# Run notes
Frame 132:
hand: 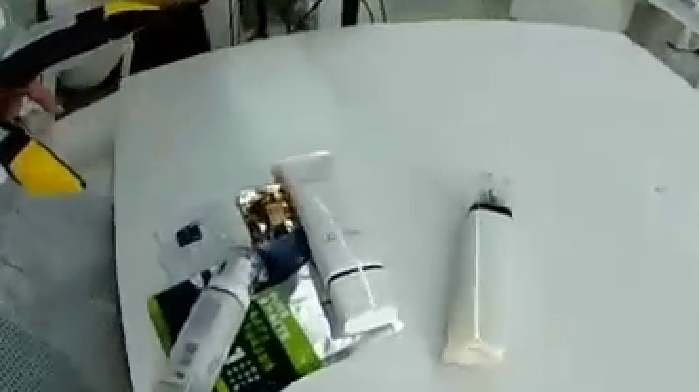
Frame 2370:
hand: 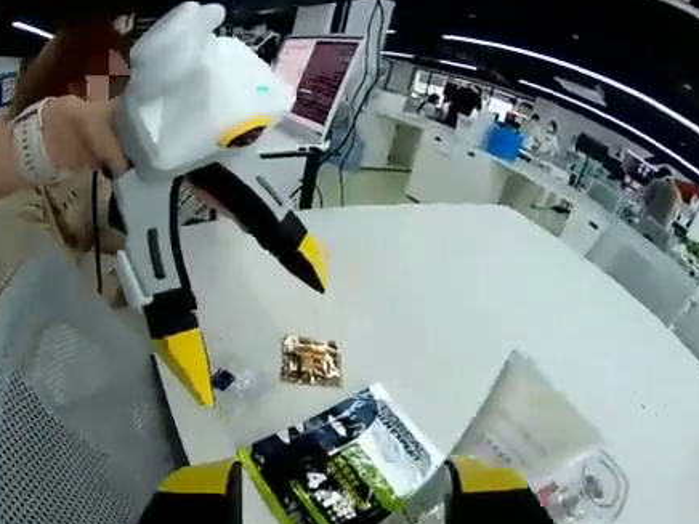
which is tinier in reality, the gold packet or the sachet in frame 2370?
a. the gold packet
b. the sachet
a
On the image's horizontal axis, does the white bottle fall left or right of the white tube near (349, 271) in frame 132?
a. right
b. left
b
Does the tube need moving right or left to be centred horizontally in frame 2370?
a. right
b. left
b
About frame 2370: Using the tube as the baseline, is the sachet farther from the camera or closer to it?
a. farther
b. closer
a
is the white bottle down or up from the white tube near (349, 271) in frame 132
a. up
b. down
b
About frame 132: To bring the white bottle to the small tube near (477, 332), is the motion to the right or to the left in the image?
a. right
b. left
a
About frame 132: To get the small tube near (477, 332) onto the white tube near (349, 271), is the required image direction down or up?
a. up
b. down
a
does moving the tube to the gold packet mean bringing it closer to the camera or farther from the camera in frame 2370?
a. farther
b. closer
a
